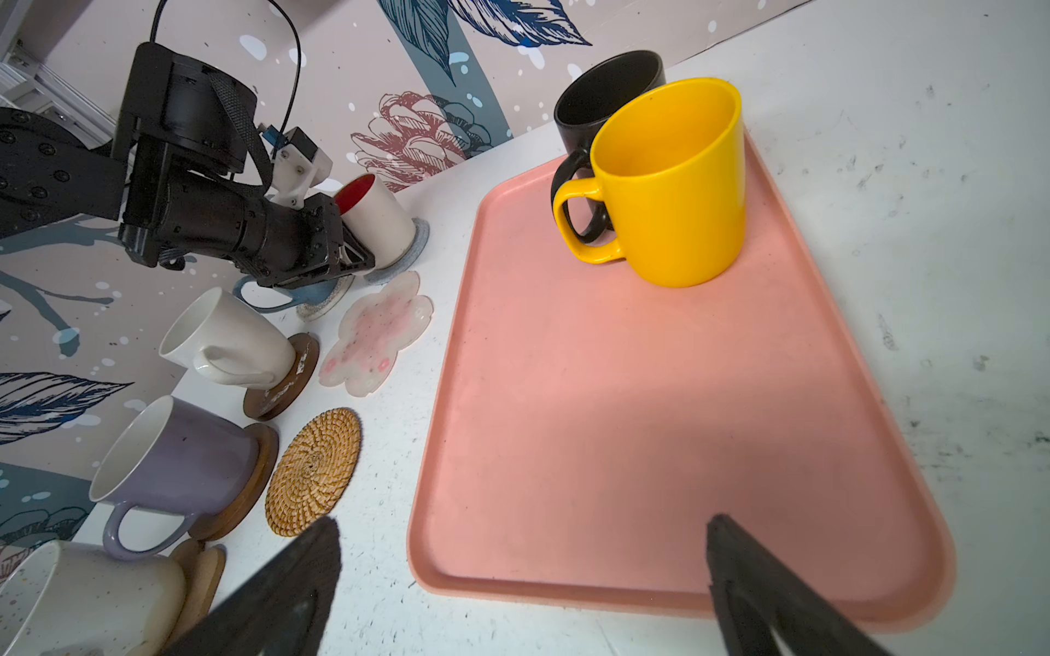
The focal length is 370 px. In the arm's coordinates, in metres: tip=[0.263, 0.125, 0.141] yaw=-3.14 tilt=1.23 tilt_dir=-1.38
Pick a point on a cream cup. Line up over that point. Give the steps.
Cream cup: pixel (86, 597)
Spot straight below the gripper: (640, 592)
Gap right in the image ≈ -0.379 m
Gap up in the image ≈ 0.013 m
Image right, in the arm's axes = (cos(yaw), sin(yaw)) = (cos(-3.14), sin(-3.14)) = (-1.000, -0.002)
Image up, in the arm's axes = (-sin(yaw), cos(yaw)) = (0.002, -1.000)
Move = gap right · image right + gap up · image up = -0.379 · (-1.000, -0.002) + 0.013 · (0.002, -1.000) = (0.379, -0.012) m
Target = tip + move = (0.263, 0.125) + (0.379, -0.012) = (0.642, 0.113) m
Length of the move = √(0.379² + (-0.012)²) = 0.379 m
Lined up to begin with (within 0.02 m)? 0.379 ≥ 0.02, so no
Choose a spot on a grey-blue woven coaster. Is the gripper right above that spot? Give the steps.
Grey-blue woven coaster: pixel (419, 241)
Spot straight below the gripper: (640, 592)
Gap right in the image ≈ -0.203 m
Gap up in the image ≈ 0.361 m
Image right, in the arm's axes = (cos(yaw), sin(yaw)) = (cos(-3.14), sin(-3.14)) = (-1.000, -0.002)
Image up, in the arm's axes = (-sin(yaw), cos(yaw)) = (0.002, -1.000)
Move = gap right · image right + gap up · image up = -0.203 · (-1.000, -0.002) + 0.361 · (0.002, -1.000) = (0.204, -0.361) m
Target = tip + move = (0.263, 0.125) + (0.204, -0.361) = (0.467, -0.236) m
Length of the move = √(0.204² + (-0.361)²) = 0.415 m
Lined up (within 0.02 m)? 0.415 ≥ 0.02, so no
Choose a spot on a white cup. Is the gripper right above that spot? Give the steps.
White cup: pixel (228, 340)
Spot straight below the gripper: (640, 592)
Gap right in the image ≈ -0.353 m
Gap up in the image ≈ 0.212 m
Image right, in the arm's axes = (cos(yaw), sin(yaw)) = (cos(-3.14), sin(-3.14)) = (-1.000, -0.002)
Image up, in the arm's axes = (-sin(yaw), cos(yaw)) = (0.002, -1.000)
Move = gap right · image right + gap up · image up = -0.353 · (-1.000, -0.002) + 0.212 · (0.002, -1.000) = (0.353, -0.211) m
Target = tip + move = (0.263, 0.125) + (0.353, -0.211) = (0.616, -0.086) m
Length of the move = √(0.353² + (-0.211)²) = 0.411 m
Lined up (within 0.02 m)? 0.411 ≥ 0.02, so no
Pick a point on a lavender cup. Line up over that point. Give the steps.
Lavender cup: pixel (170, 455)
Spot straight below the gripper: (640, 592)
Gap right in the image ≈ -0.354 m
Gap up in the image ≈ 0.103 m
Image right, in the arm's axes = (cos(yaw), sin(yaw)) = (cos(-3.14), sin(-3.14)) = (-1.000, -0.002)
Image up, in the arm's axes = (-sin(yaw), cos(yaw)) = (0.002, -1.000)
Move = gap right · image right + gap up · image up = -0.354 · (-1.000, -0.002) + 0.103 · (0.002, -1.000) = (0.354, -0.102) m
Target = tip + move = (0.263, 0.125) + (0.354, -0.102) = (0.617, 0.023) m
Length of the move = √(0.354² + (-0.102)²) = 0.368 m
Lined up to begin with (within 0.02 m)? 0.368 ≥ 0.02, so no
